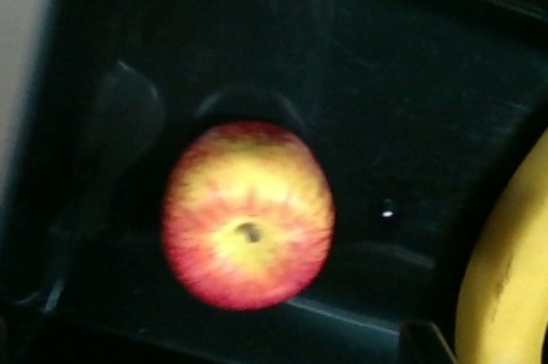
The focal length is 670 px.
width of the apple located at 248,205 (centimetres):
7
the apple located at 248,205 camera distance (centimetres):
25
